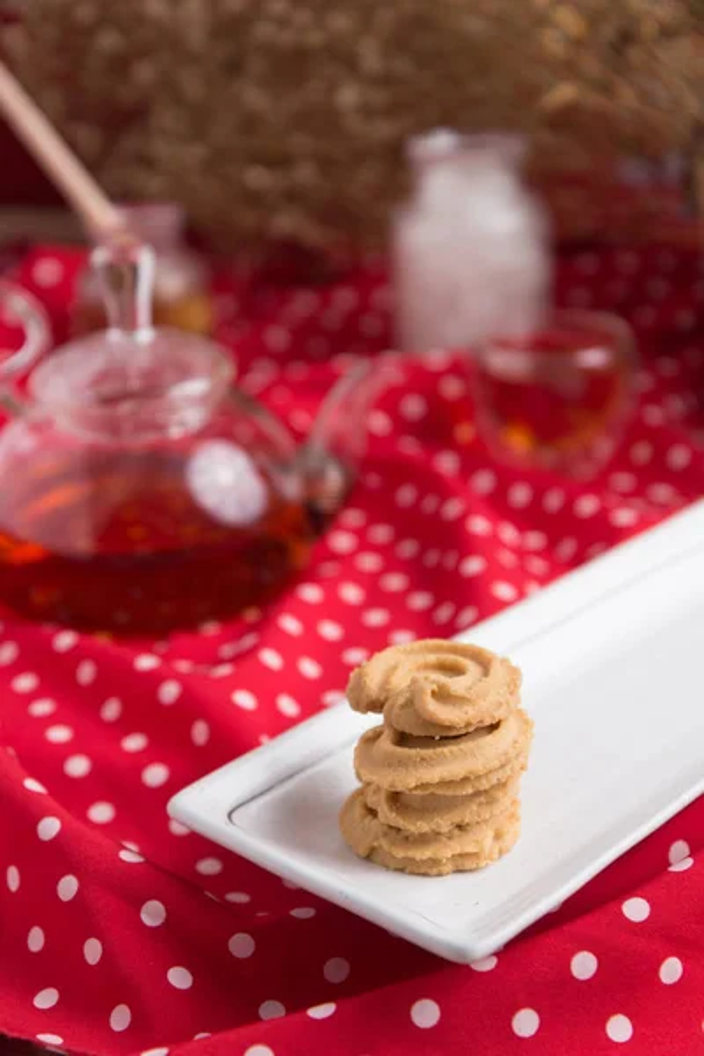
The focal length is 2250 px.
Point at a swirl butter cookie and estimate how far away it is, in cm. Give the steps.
Pixel: (428, 843)
Edges: (344, 836), (513, 843)
Size in pixels = sqrt((513 - 344)^2 + (843 - 836)^2) = 169 px
Actual size ≈ 4.3 cm
Depth = focal length * actual size / size in pixels = 2250 * 4.3 / 169 = 57.2 cm
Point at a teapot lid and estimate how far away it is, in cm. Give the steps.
Pixel: (129, 347)
Edges: (32, 375), (212, 342)
Size in pixels = sqrt((212 - 32)^2 + (375 - 342)^2) = 183 px
Actual size ≈ 6.0 cm
Depth = focal length * actual size / size in pixels = 2250 * 6.0 / 183 = 73.8 cm
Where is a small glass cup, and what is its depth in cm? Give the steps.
Pixel: (558, 393)
Edges: (490, 449), (630, 331)
Size in pixels = sqrt((630 - 490)^2 + (449 - 331)^2) = 183 px
Actual size ≈ 7.0 cm
Depth = focal length * actual size / size in pixels = 2250 * 7.0 / 183 = 86.1 cm
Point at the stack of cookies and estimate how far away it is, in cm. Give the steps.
Pixel: (437, 759)
Edges: (425, 873), (449, 643)
Size in pixels = sqrt((449 - 425)^2 + (873 - 643)^2) = 231 px
Actual size ≈ 6.0 cm
Depth = focal length * actual size / size in pixels = 2250 * 6.0 / 231 = 58.4 cm
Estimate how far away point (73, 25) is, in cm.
98.8
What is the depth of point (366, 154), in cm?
98.9
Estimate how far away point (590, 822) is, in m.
0.595
